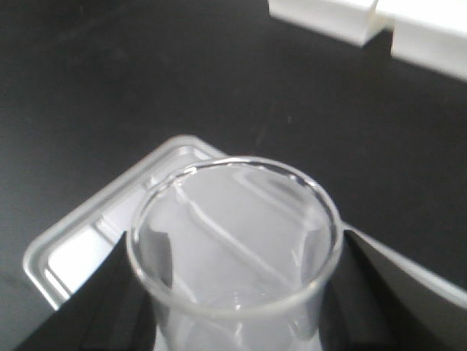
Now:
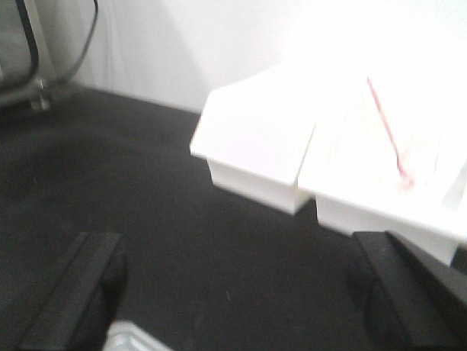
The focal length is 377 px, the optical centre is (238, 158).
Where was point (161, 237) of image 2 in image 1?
[217, 66]
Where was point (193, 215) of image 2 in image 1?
[250, 46]
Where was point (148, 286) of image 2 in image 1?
[207, 109]
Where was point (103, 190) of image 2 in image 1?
[153, 19]
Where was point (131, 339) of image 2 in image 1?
[195, 150]
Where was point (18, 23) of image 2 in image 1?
out of view
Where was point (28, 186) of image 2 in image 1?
[76, 14]
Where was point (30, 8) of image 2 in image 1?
out of view
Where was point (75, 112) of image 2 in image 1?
out of view
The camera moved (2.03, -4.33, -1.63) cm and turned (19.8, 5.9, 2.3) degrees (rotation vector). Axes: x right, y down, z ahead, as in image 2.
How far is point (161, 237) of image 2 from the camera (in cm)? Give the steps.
In image 1: (217, 66)
Lens distortion: small
Corrected for the turn = (217, 66) rotated by (-19.8, -5.9, -2.3) degrees = (177, 200)
Parallax in y = 200 - 237 = -37 px
Pixels from centre = 200 - 158 = 42 px
Depth = (focal length * move down - pixels from centre * move ahead) / parallax = (377 * (-4.33) - 42 * (-1.63)) / (-37) = (-1632.41 - (-68.46)) / (-37) = -1563.95 / (-37) = 42.3 cm
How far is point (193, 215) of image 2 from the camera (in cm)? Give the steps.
In image 1: (250, 46)
Lens distortion: small
Corrected for the turn = (250, 46) rotated by (-19.8, -5.9, -2.3) degrees = (209, 180)
Parallax in y = 180 - 215 = -35 px
Pixels from centre = 180 - 158 = 22 px
Depth = (focal length * move down - pixels from centre * move ahead) / parallax = (377 * (-4.33) - 22 * (-1.63)) / (-35) = (-1632.41 - (-35.86)) / (-35) = -1596.55 / (-35) = 45.6 cm
